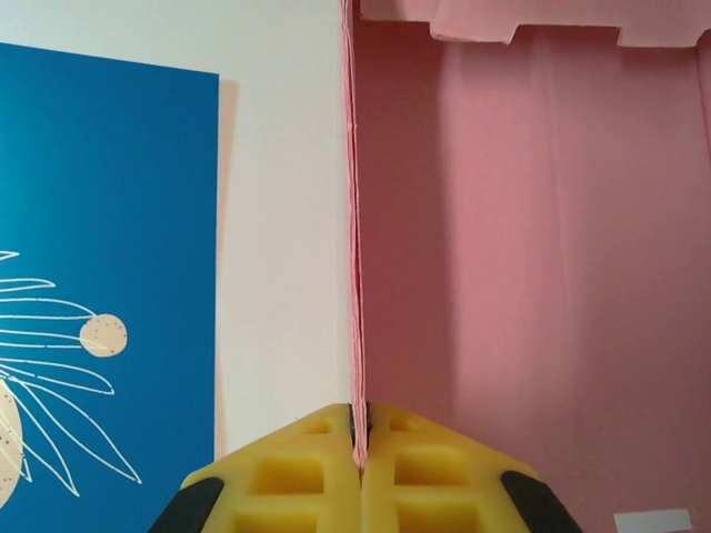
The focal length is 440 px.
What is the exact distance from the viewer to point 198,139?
379 mm

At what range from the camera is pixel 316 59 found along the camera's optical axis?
1.332 feet

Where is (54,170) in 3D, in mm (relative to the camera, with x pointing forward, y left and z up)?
(346, 241, 76)

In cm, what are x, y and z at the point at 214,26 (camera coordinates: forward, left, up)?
(37.9, 12.4, 21.0)

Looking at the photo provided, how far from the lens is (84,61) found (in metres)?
0.350

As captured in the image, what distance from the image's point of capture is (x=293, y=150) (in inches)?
15.87

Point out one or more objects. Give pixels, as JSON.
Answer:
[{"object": "pink wall", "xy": [534, 277]}]

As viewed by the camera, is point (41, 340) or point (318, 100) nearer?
point (41, 340)

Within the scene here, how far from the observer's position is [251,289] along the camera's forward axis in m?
0.396

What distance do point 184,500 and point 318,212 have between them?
36.1 cm

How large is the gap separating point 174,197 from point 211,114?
79 mm

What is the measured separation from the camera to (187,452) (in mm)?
383

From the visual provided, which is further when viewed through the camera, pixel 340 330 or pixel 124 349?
pixel 340 330

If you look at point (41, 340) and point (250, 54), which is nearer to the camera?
point (41, 340)

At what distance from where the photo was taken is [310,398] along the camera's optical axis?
41.5 centimetres

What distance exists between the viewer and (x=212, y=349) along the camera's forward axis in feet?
1.272

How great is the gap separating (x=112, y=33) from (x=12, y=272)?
20.9 cm

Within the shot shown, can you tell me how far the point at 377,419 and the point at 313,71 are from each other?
386 millimetres
